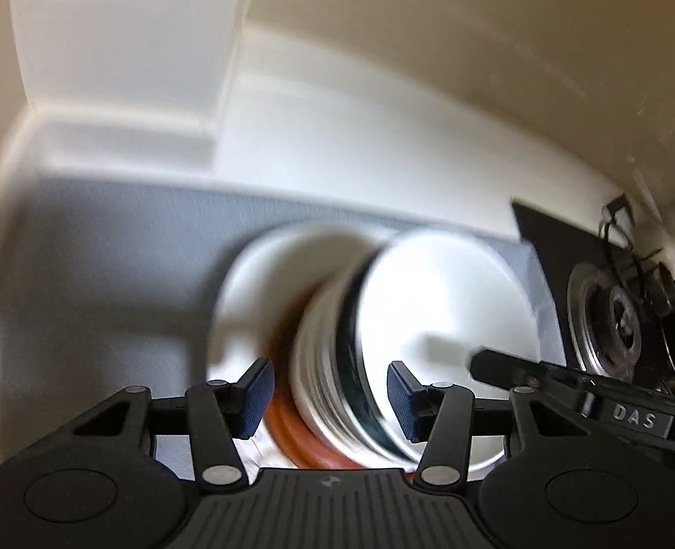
**Using depth, how far is pixel (157, 134) from pixel (632, 128)?**
about 619 mm

**please estimate depth for pixel (541, 372)**
about 157 mm

**What's the z-distance of pixel (494, 50) from the camera?**
about 323 mm

**depth of pixel (632, 128) relative to pixel (274, 32), how much more**
about 99 mm

**How far is pixel (541, 372) away from pixel (456, 397)?**
about 93 mm

**need distance pixel (163, 349) to pixel (494, 50)**
about 416 mm

**Compute the depth of pixel (157, 134) in camera coordinates.**
about 230 mm

**Pixel (456, 397) nearer to the lens than pixel (163, 349)? Yes or no?**
yes

